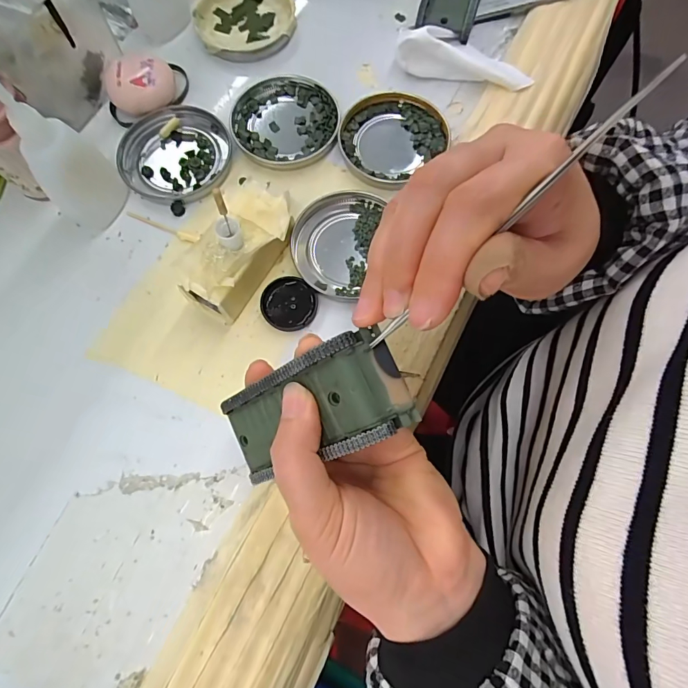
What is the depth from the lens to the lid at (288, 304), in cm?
26.9
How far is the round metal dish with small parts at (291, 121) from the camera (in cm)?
31.0
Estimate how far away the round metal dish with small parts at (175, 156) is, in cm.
30.2
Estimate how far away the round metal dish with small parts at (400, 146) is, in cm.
30.5
